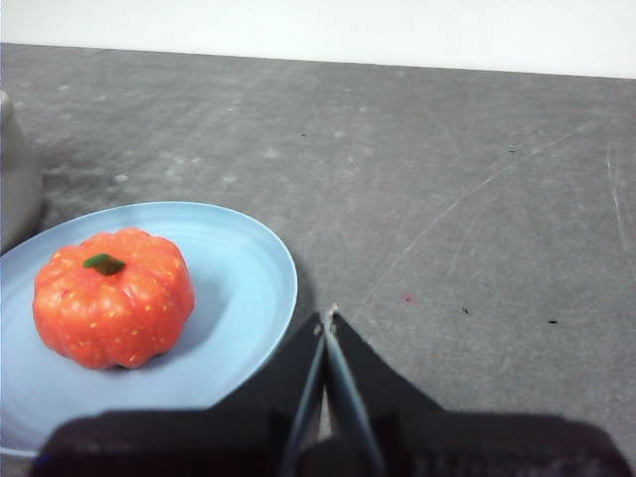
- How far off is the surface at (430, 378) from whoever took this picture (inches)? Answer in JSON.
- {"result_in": 10.0}
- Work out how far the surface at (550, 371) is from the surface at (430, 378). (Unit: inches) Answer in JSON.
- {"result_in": 2.7}
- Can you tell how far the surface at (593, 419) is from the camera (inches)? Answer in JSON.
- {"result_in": 9.2}
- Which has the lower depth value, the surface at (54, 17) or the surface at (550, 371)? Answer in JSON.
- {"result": "surface at (550, 371)"}
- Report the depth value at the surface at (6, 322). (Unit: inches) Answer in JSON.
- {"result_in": 10.8}
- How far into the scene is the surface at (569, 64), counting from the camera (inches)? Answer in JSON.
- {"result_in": 26.5}
